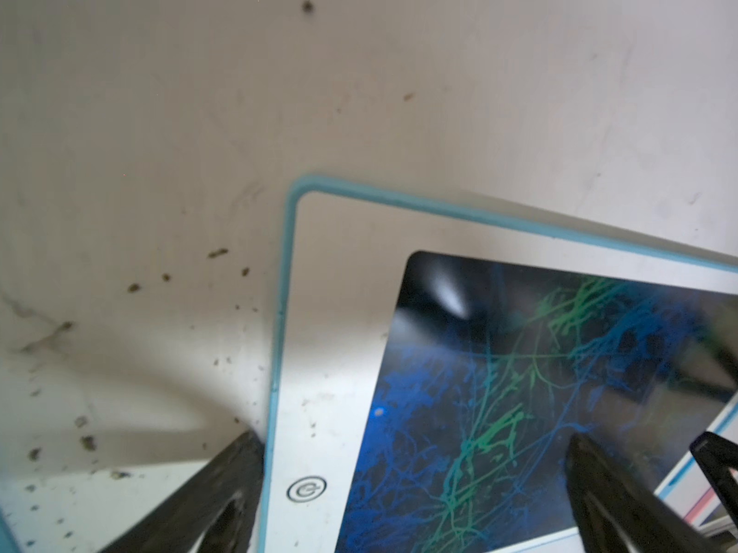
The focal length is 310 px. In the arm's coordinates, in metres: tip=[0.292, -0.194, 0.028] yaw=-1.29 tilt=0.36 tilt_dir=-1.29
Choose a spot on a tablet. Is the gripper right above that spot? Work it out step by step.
Tablet: pixel (475, 335)
Going straight down, the gripper lands at: (398, 409)
Offset right in the image ≈ 0.027 m
Offset up in the image ≈ 0.025 m
Image right, in the arm's axes = (cos(yaw), sin(yaw)) = (cos(-1.29), sin(-1.29)) = (0.277, -0.961)
Image up, in the arm's axes = (-sin(yaw), cos(yaw)) = (0.961, 0.277)
Move = offset right × image right + offset up × image up = 0.027 × (0.277, -0.961) + 0.025 × (0.961, 0.277) = (0.032, -0.019) m
New position = tip + move = (0.292, -0.194) + (0.032, -0.019) = (0.324, -0.213) m
Distance to move = √(0.032² + (-0.019)²) = 0.037 m
Lined up (within 0.02 m)? 0.037 ≥ 0.02, so no
